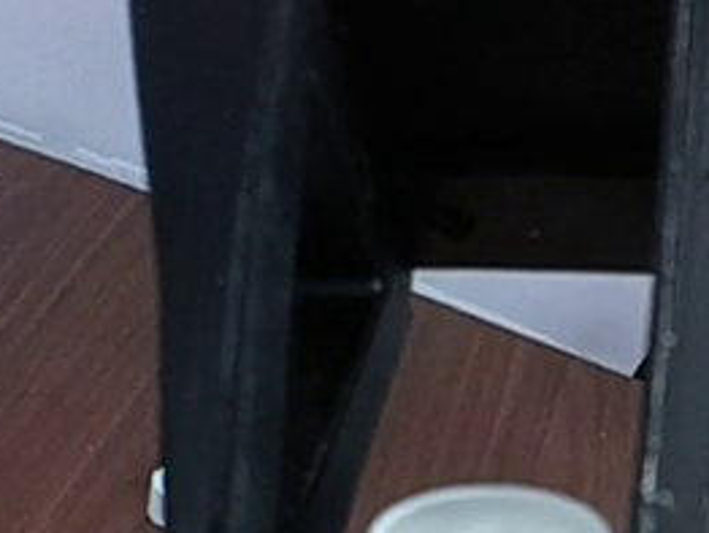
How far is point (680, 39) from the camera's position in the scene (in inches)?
2.80

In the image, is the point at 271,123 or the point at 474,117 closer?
the point at 271,123

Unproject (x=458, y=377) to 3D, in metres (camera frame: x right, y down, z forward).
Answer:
(0.063, 0.067, 0.546)

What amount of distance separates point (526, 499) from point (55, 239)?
0.521m

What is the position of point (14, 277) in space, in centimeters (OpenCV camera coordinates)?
(-19.7, 0.2, 50.7)

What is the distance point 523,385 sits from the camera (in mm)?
557

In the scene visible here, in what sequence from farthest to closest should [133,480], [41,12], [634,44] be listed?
[41,12] > [133,480] > [634,44]

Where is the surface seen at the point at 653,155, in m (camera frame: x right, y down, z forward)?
(0.039, -0.015, 0.115)

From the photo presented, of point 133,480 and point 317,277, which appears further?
point 133,480

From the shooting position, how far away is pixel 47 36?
2.133 ft

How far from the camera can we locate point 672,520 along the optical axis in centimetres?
5.9

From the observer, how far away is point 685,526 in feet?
0.194

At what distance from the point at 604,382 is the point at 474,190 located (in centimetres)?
49.1

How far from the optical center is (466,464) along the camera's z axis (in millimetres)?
481

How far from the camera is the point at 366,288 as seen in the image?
11.8cm

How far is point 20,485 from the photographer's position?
1.272 feet

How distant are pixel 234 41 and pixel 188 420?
35mm

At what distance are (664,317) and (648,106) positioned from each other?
0.054 meters

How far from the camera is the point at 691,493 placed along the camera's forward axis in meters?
0.060

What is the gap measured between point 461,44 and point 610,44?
0.059 feet

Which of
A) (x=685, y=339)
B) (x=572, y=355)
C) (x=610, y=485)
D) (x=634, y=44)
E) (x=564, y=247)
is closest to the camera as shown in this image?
(x=685, y=339)
